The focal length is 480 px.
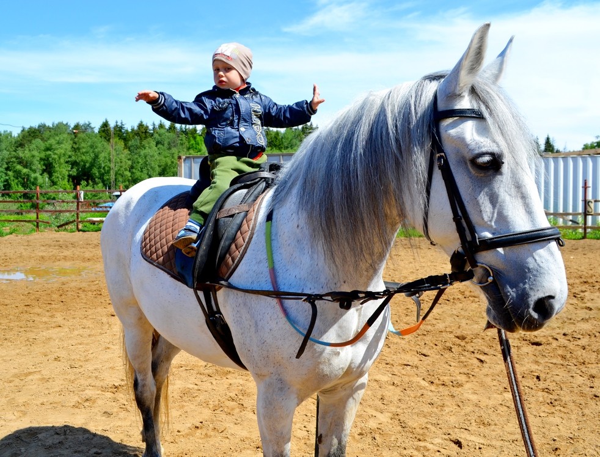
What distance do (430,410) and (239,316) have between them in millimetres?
2582

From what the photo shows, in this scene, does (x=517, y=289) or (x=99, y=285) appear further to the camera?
(x=99, y=285)

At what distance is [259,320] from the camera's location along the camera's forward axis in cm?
205

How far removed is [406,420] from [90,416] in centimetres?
261

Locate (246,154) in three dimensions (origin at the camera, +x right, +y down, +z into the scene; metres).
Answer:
(-0.30, -0.41, 2.68)

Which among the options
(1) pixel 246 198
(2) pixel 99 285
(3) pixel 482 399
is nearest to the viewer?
(1) pixel 246 198

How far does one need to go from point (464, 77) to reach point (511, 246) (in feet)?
1.92

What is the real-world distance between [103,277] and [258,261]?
799 centimetres

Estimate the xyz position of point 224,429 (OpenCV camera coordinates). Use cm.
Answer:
(-59, 157, 374)

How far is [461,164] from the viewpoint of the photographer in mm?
1620

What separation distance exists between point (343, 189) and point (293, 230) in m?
0.32

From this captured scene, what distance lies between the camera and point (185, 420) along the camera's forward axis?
3943 mm

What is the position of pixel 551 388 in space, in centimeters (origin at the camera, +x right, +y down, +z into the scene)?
(226, 144, 431)

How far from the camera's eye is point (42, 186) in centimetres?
4531

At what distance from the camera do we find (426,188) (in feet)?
5.55

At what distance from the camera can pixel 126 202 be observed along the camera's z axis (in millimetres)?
3398

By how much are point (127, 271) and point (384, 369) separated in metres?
2.84

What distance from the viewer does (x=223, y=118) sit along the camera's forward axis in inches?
103

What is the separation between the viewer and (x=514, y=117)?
5.46ft

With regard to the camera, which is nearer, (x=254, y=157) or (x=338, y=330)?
(x=338, y=330)

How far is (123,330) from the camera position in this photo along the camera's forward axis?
3.73 meters

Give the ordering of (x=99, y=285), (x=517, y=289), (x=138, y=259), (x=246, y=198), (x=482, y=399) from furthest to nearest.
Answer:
(x=99, y=285), (x=482, y=399), (x=138, y=259), (x=246, y=198), (x=517, y=289)
